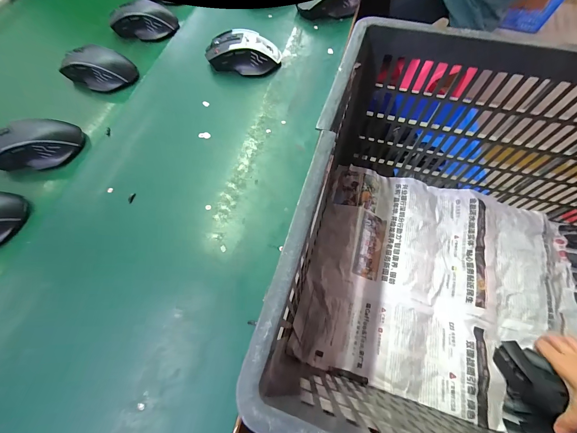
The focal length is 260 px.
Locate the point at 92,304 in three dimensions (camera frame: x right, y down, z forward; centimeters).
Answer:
(-29.4, 13.2, 38.5)

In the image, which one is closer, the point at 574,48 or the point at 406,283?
the point at 574,48

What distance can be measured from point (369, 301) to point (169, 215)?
17.36 inches

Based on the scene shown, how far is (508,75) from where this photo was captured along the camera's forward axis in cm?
34.9

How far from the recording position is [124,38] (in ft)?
1.548

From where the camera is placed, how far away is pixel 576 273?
50.5cm

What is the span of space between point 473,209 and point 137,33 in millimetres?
742

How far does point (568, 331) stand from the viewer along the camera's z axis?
48.1 cm

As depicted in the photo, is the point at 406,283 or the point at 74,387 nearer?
the point at 74,387

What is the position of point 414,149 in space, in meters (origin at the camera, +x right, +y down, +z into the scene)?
(0.252, -0.134, 0.515)

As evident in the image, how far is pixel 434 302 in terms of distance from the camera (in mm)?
507

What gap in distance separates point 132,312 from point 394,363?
46.5cm

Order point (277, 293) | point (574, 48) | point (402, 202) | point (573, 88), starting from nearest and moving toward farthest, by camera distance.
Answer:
point (277, 293) < point (574, 48) < point (573, 88) < point (402, 202)

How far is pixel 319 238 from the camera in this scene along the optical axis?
0.574 m

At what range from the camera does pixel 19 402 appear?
28.7 centimetres

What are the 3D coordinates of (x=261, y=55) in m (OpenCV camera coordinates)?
(-0.042, -0.246, 0.393)

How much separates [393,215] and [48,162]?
60.4 centimetres

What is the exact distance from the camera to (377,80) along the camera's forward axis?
41.2cm

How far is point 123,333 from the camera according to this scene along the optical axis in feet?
1.400

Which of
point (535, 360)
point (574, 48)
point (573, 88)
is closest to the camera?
point (574, 48)

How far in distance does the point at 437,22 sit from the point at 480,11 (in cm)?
60.1

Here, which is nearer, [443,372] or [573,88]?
[573,88]

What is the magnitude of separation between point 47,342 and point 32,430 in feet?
0.297
